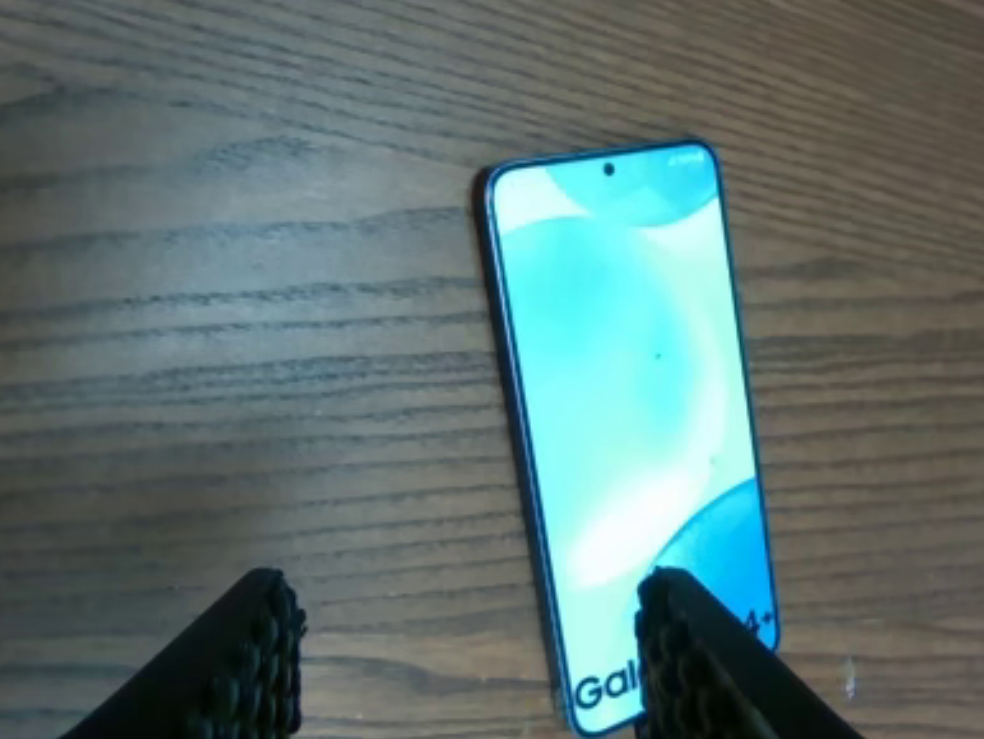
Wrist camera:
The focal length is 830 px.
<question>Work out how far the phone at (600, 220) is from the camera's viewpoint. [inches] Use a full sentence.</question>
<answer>The depth of the phone is 8.8 inches.</answer>
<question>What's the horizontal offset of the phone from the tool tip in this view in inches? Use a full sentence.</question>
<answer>The left-right offset of the phone with respect to the end effector is 1.7 inches to the right.</answer>
